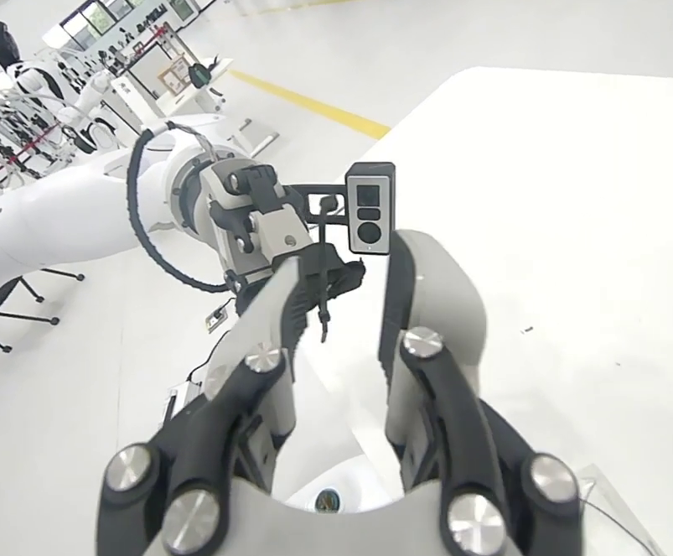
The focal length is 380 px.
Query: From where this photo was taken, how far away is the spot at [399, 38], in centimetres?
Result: approximately 265.9 centimetres
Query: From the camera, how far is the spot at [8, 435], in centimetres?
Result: approximately 223.1 centimetres
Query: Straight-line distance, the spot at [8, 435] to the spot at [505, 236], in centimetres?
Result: approximately 291.5 centimetres
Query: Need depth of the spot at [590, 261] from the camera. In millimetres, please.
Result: approximately 389 millimetres
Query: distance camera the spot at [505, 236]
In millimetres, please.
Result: approximately 460 millimetres
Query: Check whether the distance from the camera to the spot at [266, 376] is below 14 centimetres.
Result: yes
